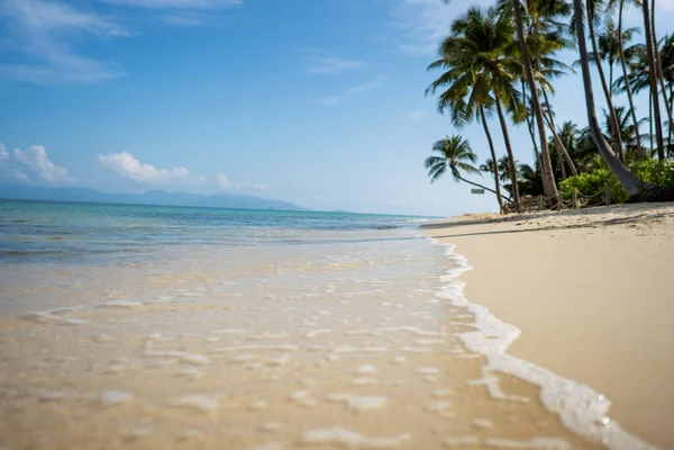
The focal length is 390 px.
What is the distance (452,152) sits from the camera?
41.0 m

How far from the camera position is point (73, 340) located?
7.95 feet

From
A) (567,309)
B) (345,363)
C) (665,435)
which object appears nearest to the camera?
(665,435)

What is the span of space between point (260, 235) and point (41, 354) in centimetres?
1174

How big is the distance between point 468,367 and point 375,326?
2.65 ft

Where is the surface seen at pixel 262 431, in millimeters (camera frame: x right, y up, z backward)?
(-272, -751, -1438)

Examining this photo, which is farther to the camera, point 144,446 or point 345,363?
point 345,363

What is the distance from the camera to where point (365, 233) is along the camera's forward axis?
1752 cm

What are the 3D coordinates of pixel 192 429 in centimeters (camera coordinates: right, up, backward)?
(-53, -75, -145)

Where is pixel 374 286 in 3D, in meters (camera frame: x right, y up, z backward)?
(0.39, -0.64, -4.12)

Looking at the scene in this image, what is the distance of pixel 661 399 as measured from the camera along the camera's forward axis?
1579 millimetres

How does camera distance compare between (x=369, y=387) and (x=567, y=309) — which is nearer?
(x=369, y=387)

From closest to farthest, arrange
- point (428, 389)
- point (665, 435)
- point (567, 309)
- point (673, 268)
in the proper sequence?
1. point (665, 435)
2. point (428, 389)
3. point (567, 309)
4. point (673, 268)

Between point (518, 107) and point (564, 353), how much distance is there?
26.3 m

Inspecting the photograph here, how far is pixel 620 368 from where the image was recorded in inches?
74.0

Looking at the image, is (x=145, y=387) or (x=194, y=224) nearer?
(x=145, y=387)

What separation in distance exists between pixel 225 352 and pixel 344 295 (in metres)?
1.63

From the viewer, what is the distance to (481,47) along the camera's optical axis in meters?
22.5

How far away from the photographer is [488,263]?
5.72 meters

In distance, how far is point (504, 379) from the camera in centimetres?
183

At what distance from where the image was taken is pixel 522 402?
63.6 inches

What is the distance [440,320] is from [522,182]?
3661cm

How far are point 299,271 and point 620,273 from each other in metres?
3.63
